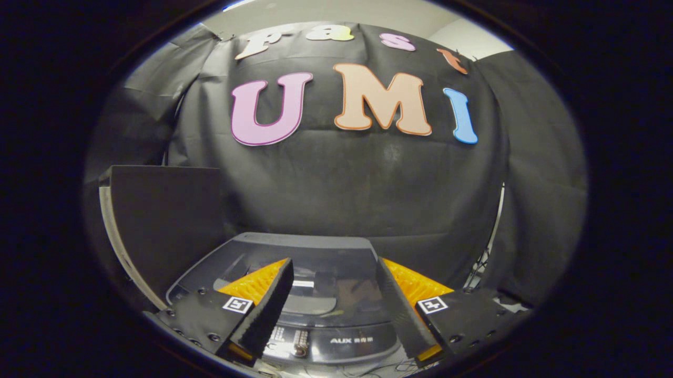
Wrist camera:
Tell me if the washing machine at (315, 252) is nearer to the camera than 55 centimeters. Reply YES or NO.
YES.

